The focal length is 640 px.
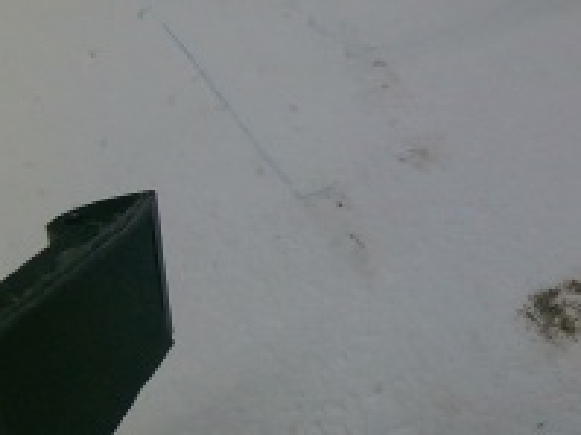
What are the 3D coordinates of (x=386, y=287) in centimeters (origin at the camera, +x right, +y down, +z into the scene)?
(2.8, 2.0, 18.0)

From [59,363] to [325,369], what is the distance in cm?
10.2

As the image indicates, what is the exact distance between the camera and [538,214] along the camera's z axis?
0.617 feet

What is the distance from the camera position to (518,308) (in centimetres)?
16.8

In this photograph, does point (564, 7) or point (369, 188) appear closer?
point (369, 188)

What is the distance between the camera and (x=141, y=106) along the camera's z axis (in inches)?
9.91

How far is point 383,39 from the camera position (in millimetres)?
261

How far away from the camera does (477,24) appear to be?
0.850 ft

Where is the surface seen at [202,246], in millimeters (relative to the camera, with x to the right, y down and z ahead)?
(-25, 9, 200)

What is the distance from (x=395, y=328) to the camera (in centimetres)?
17.1

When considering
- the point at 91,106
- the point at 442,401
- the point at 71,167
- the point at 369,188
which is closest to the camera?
the point at 442,401

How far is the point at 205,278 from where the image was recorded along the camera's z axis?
0.193 metres

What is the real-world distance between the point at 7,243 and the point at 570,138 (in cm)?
18.6

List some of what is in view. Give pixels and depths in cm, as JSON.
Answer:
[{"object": "bare white mat", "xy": [401, 97], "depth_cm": 23.4}]

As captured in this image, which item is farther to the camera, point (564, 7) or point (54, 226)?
point (564, 7)

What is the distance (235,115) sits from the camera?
0.241 metres

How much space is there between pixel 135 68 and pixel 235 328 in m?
0.136

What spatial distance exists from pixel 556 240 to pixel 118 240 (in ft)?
0.452
